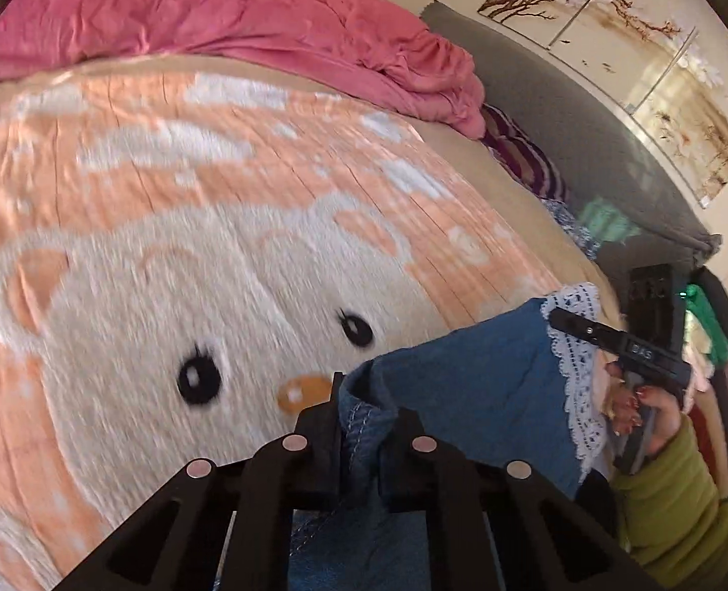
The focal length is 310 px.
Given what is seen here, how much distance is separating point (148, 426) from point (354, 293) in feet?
0.560

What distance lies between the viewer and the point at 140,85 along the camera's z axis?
0.246m

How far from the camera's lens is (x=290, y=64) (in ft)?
1.635

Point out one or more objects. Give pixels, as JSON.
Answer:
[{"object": "crumpled pink duvet", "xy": [240, 25]}, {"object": "blue denim pants", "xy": [477, 393]}, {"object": "green sleeve", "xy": [679, 509]}]

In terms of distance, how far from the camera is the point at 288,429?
0.153m

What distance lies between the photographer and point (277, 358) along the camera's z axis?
175mm

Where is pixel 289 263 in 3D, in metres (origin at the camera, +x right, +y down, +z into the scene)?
(-0.055, -0.024, 0.222)

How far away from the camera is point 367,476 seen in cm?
8.3

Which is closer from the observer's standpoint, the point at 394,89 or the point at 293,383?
the point at 293,383

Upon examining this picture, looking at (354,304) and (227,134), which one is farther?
(227,134)

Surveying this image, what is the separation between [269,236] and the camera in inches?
8.90

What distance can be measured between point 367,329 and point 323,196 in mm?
143

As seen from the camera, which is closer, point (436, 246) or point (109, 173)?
point (109, 173)

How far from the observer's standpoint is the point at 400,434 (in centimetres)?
8.4

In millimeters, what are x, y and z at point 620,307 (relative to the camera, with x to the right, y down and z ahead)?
(1120, 39, 1002)

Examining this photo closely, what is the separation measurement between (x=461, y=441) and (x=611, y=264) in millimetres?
1345

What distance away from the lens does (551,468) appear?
21.0cm

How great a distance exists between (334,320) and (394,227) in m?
0.146
